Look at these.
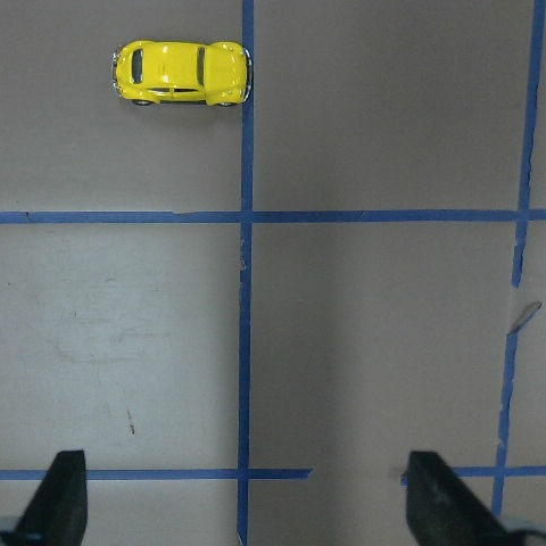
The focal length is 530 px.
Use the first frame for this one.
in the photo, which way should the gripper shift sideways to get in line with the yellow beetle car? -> left
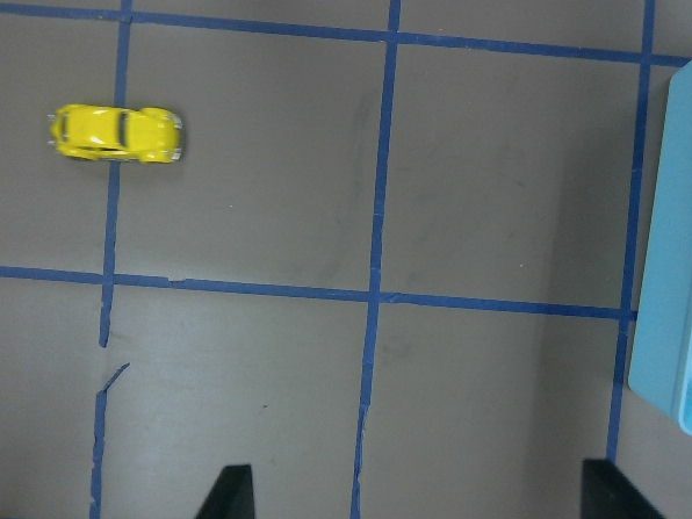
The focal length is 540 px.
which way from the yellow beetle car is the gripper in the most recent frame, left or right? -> right
